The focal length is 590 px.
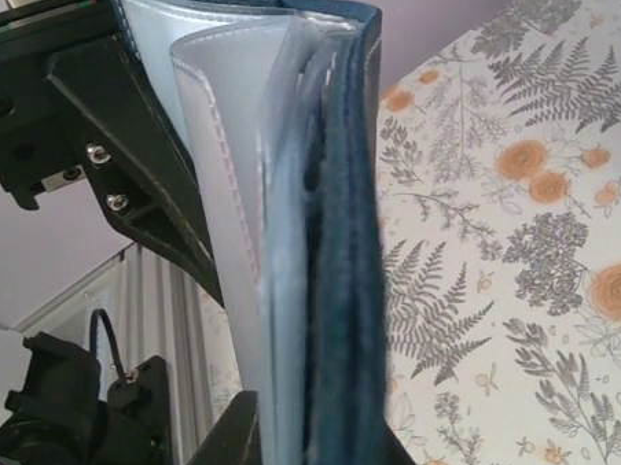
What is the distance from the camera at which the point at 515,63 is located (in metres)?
0.55

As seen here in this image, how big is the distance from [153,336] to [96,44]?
19.92 inches

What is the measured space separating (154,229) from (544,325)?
11.85 inches

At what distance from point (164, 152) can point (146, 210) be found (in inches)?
1.50

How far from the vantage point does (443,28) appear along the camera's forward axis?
656 millimetres

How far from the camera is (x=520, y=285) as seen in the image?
414mm

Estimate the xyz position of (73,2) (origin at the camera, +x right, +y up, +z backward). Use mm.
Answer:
(-64, 63, -155)

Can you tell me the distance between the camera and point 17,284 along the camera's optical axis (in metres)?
0.75

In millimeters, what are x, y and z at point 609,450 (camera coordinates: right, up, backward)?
(162, -118, -326)

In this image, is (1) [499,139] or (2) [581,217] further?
(1) [499,139]

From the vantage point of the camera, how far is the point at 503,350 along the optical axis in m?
0.39

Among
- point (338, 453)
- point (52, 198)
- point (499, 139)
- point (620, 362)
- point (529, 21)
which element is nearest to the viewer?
point (338, 453)

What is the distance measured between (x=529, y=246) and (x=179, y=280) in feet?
1.24

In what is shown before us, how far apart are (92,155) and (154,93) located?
0.03 meters

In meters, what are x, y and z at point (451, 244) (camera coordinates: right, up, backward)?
(0.110, -0.009, -0.467)

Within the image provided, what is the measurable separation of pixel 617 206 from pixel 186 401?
38.5cm

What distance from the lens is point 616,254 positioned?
0.39m

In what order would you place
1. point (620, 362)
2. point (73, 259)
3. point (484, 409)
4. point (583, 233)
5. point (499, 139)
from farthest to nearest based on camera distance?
point (73, 259), point (499, 139), point (583, 233), point (484, 409), point (620, 362)

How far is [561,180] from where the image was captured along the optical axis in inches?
17.51

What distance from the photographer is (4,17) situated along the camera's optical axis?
15.1 centimetres

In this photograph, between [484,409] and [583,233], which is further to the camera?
[583,233]

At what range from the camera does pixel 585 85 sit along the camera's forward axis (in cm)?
48.5
